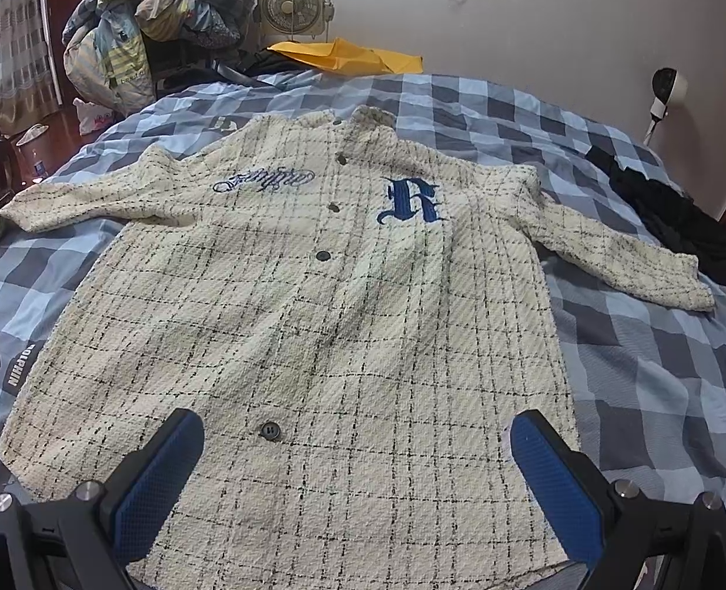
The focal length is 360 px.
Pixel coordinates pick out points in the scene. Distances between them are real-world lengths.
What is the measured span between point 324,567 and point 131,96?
1.796 meters

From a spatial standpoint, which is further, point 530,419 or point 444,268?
point 444,268

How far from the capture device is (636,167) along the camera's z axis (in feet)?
2.335

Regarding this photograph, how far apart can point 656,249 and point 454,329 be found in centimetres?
44.6

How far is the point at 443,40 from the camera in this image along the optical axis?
1.651m

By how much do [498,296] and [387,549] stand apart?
0.268m

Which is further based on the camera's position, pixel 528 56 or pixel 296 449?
pixel 528 56

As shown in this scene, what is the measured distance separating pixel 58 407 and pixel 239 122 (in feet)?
2.041

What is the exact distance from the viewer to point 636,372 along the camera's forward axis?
314mm

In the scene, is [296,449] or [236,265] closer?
[296,449]

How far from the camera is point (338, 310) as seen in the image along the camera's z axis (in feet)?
1.069

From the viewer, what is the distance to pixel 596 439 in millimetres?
265

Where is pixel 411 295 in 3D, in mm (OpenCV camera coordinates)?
(46, 0, 347)

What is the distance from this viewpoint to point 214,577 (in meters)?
0.169

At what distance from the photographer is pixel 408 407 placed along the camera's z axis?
0.915 feet

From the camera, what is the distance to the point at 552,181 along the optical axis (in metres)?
0.586

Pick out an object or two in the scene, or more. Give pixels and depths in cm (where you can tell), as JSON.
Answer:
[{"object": "fan", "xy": [295, 5], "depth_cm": 143.2}, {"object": "yellow cloth", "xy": [349, 56], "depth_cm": 83.7}, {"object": "black garment", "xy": [672, 214]}]

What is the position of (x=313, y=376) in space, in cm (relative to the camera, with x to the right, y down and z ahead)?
(-4.1, 6.7, 29.1)
